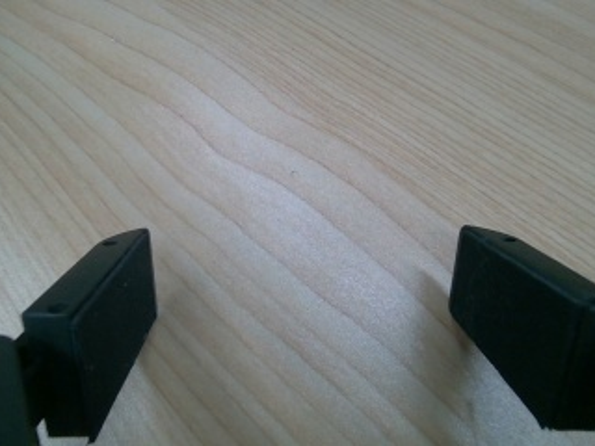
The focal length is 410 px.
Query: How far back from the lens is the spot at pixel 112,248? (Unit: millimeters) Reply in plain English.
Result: The spot at pixel 112,248 sits 74 millimeters from the camera.
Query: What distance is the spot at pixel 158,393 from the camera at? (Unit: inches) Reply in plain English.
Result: The range from the camera to the spot at pixel 158,393 is 3.6 inches.
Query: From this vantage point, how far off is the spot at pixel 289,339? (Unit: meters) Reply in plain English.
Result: The spot at pixel 289,339 appears at a camera distance of 0.100 meters.
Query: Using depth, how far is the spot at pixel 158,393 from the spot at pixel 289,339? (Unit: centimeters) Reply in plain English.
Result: Going straight from the spot at pixel 158,393 to the spot at pixel 289,339 covers 3.3 centimeters.
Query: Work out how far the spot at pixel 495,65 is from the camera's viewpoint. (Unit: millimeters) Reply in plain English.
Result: The range from the camera to the spot at pixel 495,65 is 154 millimeters.
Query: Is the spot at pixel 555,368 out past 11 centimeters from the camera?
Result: nope
